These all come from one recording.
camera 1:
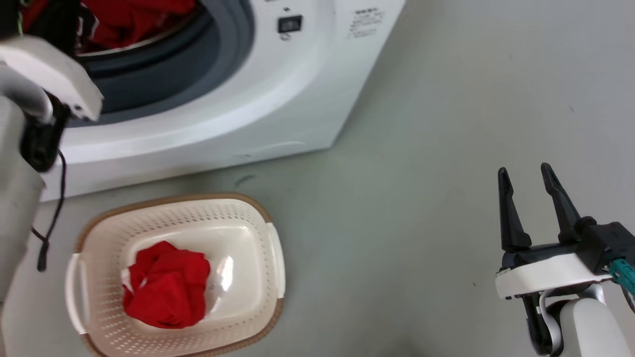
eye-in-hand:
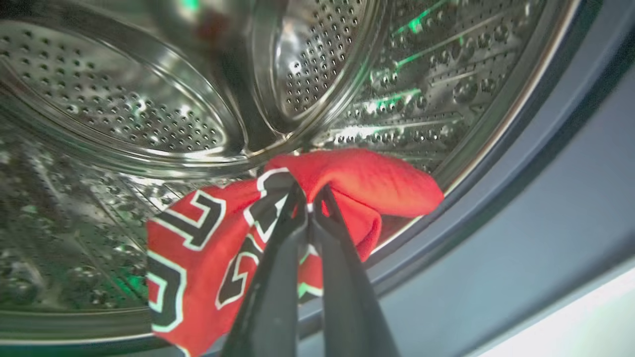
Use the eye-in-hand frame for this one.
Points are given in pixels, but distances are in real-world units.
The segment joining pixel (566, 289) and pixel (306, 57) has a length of 38.2 centimeters.
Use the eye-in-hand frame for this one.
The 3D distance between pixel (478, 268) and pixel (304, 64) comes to 34.4 centimeters.
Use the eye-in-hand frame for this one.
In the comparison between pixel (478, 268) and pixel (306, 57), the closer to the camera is pixel (478, 268).
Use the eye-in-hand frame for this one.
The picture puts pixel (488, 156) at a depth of 18.7 centimeters.
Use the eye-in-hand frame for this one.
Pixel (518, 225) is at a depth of 15.5 centimeters.
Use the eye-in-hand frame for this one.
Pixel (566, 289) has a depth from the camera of 13.0 centimeters.
